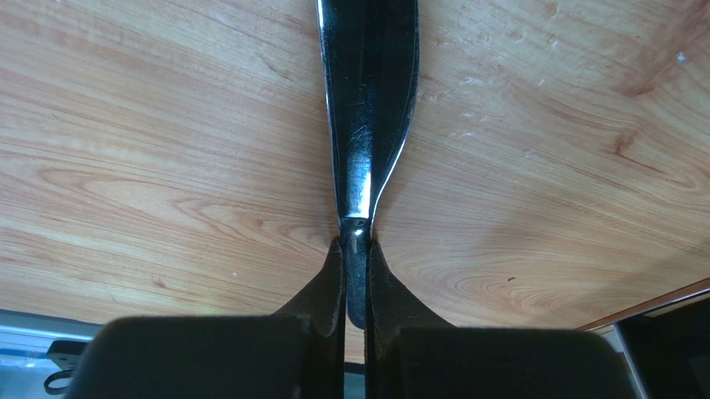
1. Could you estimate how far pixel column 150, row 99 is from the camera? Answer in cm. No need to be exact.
From the lens, pixel column 150, row 99 is about 10 cm away.
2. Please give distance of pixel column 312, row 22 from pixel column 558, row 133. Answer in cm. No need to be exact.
Between pixel column 312, row 22 and pixel column 558, row 133, the distance is 7 cm.
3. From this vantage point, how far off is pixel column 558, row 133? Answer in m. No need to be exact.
Pixel column 558, row 133 has a depth from the camera of 0.10 m.
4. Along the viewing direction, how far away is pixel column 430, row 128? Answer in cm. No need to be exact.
The depth of pixel column 430, row 128 is 10 cm.
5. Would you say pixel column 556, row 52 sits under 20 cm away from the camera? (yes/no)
Yes.
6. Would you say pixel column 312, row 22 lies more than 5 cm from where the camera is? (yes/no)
Yes.
